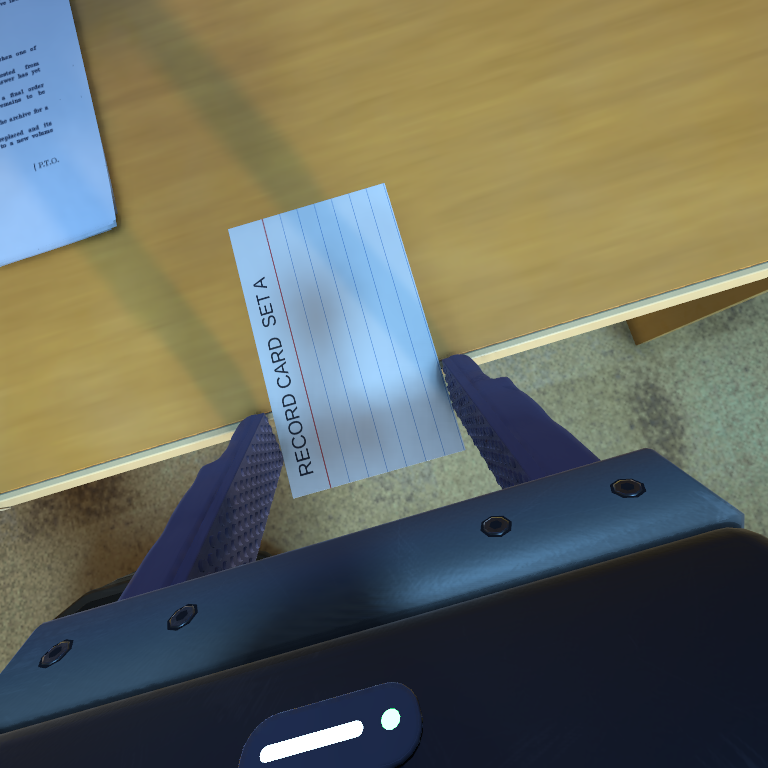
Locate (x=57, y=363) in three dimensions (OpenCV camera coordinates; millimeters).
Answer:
(-150, -9, 199)

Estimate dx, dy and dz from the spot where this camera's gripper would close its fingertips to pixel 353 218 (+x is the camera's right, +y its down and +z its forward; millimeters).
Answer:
(-4, -87, 14)

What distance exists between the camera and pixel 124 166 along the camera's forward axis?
0.211 meters

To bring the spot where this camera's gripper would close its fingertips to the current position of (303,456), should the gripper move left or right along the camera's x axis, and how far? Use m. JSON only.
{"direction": "left", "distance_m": 0.025}

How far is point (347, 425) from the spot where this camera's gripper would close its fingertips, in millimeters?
9

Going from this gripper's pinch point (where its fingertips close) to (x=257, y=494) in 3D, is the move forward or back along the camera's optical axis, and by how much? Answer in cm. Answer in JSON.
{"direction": "back", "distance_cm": 3.8}

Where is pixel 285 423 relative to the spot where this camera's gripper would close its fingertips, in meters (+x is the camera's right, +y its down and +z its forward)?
(-0.033, 0.006, 0.003)

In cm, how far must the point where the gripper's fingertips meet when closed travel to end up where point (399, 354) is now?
3.0

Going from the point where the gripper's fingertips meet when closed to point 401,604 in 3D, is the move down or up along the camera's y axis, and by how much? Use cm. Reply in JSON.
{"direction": "down", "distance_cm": 1.8}

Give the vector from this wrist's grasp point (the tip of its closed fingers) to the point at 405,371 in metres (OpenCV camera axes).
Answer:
(0.019, -0.017, 0.003)

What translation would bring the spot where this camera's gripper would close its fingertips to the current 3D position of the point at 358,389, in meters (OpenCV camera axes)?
(-0.001, -0.009, 0.004)

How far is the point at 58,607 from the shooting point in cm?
92.5

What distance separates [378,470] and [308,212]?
0.122 metres

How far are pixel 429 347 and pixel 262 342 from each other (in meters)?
0.074

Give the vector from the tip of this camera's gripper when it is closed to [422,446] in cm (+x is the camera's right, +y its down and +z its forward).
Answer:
(2.6, 1.5, -0.1)

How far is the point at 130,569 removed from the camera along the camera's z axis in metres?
0.927

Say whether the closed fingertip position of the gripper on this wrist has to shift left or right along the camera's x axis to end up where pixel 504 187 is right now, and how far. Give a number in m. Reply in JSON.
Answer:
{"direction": "right", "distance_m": 0.065}

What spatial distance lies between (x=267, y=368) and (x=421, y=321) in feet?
0.234

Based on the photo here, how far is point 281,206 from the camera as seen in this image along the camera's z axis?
203 millimetres

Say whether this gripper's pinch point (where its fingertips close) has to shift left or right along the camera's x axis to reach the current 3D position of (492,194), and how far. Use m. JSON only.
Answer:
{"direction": "right", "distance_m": 0.059}
